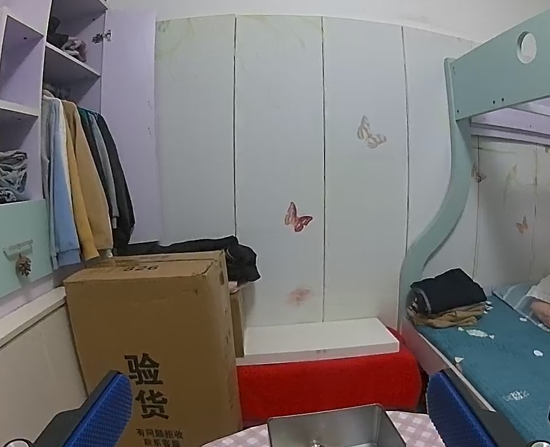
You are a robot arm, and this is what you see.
Is it the case that the cardboard box at pixel (x=162, y=342) lies farther from the camera than the surface at (x=358, y=194)? Answer yes or no.
Answer:
no
How far off is the surface at (x=136, y=403) from whoever took this picture, in m? Leave out the unit.
Answer:
1.0
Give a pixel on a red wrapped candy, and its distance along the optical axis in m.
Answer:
no red wrapped candy visible
The surface at (x=407, y=360) is how far from the camera, in m? Leave out the unit.
Answer:
1.4
